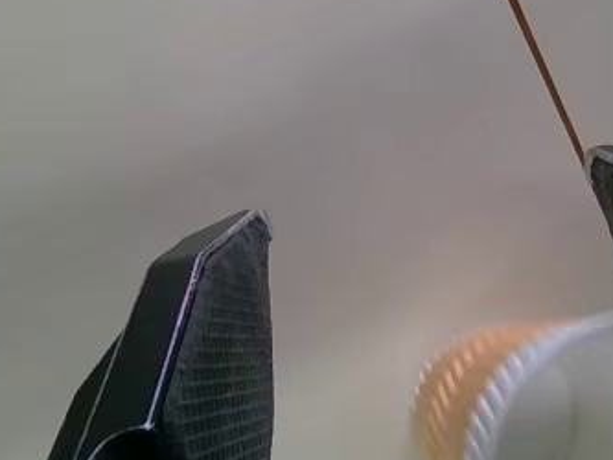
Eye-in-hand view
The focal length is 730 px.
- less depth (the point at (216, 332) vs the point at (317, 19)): point at (216, 332)
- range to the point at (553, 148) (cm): 26.0
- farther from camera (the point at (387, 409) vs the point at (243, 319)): point at (387, 409)
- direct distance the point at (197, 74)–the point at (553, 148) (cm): 12.9
